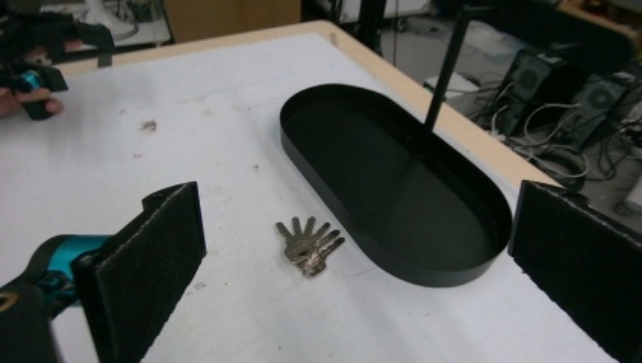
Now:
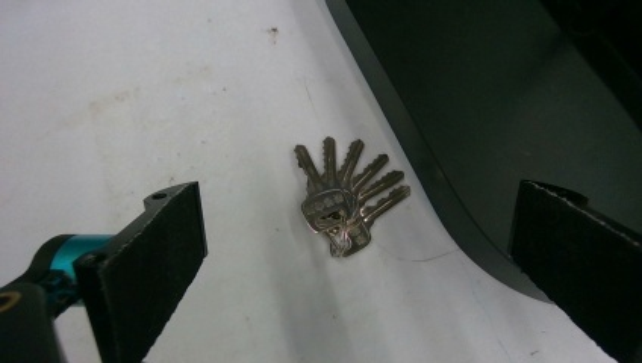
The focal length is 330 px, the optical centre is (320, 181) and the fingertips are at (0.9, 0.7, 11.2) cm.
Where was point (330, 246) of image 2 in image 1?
[302, 272]
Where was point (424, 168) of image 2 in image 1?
[351, 226]
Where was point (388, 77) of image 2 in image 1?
[323, 181]
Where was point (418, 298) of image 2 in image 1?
[358, 295]
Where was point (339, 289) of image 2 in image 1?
[312, 296]
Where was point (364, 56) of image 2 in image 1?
[309, 174]
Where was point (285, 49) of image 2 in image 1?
[264, 175]
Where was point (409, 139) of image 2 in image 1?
[341, 214]
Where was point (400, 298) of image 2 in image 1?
[347, 296]
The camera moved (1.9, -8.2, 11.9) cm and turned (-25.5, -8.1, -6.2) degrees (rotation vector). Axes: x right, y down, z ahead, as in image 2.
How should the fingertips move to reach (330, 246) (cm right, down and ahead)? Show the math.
Same point in image 1: (302, 272)
Lens distortion: small
With the camera's turn undone = (302, 272) rotated by (25.5, 8.1, 6.2) degrees = (348, 123)
Parallax in y = 123 - 246 = -123 px
Pixels from centre = 123 - 181 = -58 px
Depth = (focal length · move down - pixels from centre · move ahead) / parallax = (330 · (-8.2) - (-58) · 11.9) / (-123) = (-2706 - (-690.2)) / (-123) = -2015.8 / (-123) = 16.4 cm
Right of the camera = (x - centre x) · depth / focal length = (330 - 320) · 16.4 / 330 = 0.5 cm
Down from the camera = (y - centre y) · depth / focal length = (246 - 181) · 16.4 / 330 = 3.2 cm
Offset = (right, down, depth) - fingertips = (0.5, 3.2, 16.4) - (0.9, 0.7, 11.2) = (-0.4, 2.5, 5.2) cm
Would the fingertips close on that exact spot? no
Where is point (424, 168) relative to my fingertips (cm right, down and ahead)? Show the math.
Same point in image 1: (351, 226)
Lens distortion: small
With the camera's turn undone = (351, 226) rotated by (25.5, 8.1, 6.2) degrees = (405, 81)
Parallax in y = 81 - 168 = -87 px
Pixels from centre = 81 - 181 = -100 px
Depth = (focal length · move down - pixels from centre · move ahead) / parallax = (330 · (-8.2) - (-100) · 11.9) / (-87) = (-2706 - (-1190)) / (-87) = -1516 / (-87) = 17.4 cm
Right of the camera = (x - centre x) · depth / focal length = (424 - 320) · 17.4 / 330 = 5.5 cm
Down from the camera = (y - centre y) · depth / focal length = (168 - 181) · 17.4 / 330 = -0.7 cm
Offset = (right, down, depth) - fingertips = (5.5, -0.7, 17.4) - (0.9, 0.7, 11.2) = (4.6, -1.4, 6.2) cm
Would the fingertips close on that exact spot? no
